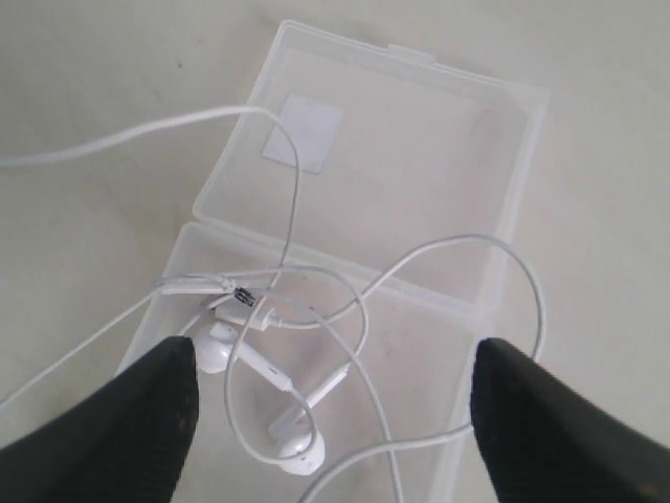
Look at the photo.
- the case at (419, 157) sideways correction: right by 35 mm
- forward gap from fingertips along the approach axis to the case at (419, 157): 105 mm
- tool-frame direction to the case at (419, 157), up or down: up
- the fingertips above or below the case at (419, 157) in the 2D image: below
